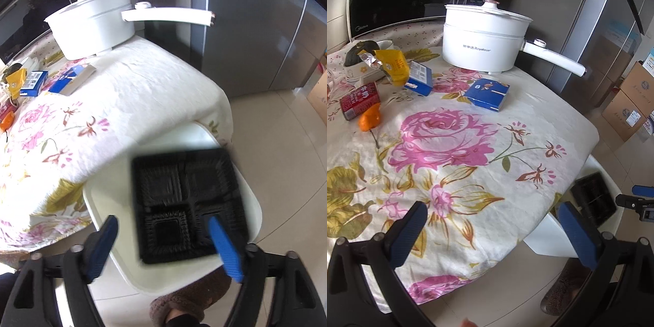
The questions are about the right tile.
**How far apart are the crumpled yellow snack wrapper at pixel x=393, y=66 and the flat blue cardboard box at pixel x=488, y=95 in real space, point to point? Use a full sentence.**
The flat blue cardboard box at pixel x=488, y=95 lies at a distance from the crumpled yellow snack wrapper at pixel x=393, y=66 of about 20.4 cm.

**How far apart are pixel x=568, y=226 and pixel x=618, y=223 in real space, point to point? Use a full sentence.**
Pixel x=618, y=223 lies at a distance from pixel x=568, y=226 of about 32.6 cm.

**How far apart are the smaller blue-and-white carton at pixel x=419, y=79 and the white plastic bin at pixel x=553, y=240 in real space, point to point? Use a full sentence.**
The white plastic bin at pixel x=553, y=240 lies at a distance from the smaller blue-and-white carton at pixel x=419, y=79 of about 42.9 cm.

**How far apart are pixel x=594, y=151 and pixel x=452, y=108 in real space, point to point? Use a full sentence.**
Pixel x=452, y=108 lies at a distance from pixel x=594, y=151 of about 82.6 cm.

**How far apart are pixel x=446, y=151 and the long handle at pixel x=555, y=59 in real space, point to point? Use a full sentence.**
The long handle at pixel x=555, y=59 lies at a distance from pixel x=446, y=151 of about 38.7 cm.

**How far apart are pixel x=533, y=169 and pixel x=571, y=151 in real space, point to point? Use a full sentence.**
Pixel x=571, y=151 lies at a distance from pixel x=533, y=169 of about 10.3 cm.

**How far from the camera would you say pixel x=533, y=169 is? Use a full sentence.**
From where the picture was taken, pixel x=533, y=169 is about 23.0 cm away.

